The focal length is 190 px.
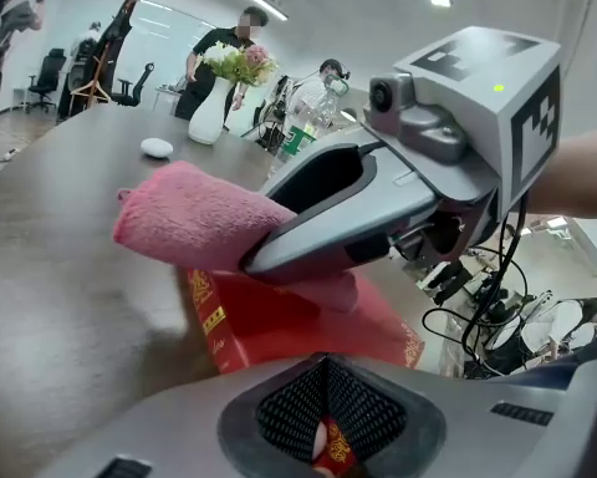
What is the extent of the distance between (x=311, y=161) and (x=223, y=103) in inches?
22.99

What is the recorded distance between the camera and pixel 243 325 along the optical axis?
0.333 feet

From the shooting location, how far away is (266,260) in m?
0.105

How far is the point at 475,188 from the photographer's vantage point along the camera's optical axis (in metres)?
0.066

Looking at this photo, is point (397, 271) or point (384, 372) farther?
point (397, 271)

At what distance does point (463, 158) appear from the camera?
0.075 metres

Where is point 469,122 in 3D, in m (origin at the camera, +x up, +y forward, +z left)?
(0.063, 0.065, -0.083)

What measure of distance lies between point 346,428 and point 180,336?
12.3 centimetres

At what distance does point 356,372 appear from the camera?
5.7 cm

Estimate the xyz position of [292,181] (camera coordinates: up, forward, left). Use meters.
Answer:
(0.042, 0.134, 0.004)

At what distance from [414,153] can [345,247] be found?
0.070 meters

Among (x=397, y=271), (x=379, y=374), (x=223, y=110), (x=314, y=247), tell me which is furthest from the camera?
(x=223, y=110)

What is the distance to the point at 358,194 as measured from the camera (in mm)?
98

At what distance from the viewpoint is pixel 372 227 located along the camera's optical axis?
0.291 ft

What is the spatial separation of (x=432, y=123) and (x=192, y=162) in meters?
0.444

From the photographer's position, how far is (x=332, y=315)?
5.51 inches

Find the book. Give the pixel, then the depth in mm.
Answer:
(295, 324), 119 mm

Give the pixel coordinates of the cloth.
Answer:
(189,219)

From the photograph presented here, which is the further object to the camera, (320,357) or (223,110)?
(223,110)
